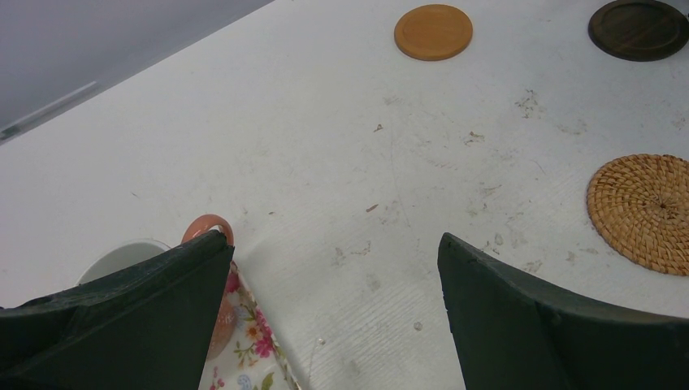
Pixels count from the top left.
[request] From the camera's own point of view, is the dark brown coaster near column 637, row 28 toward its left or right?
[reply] Right
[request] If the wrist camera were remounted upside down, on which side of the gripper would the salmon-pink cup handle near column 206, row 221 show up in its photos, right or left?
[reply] Right
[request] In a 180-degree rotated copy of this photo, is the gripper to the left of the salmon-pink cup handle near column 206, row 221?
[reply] Yes
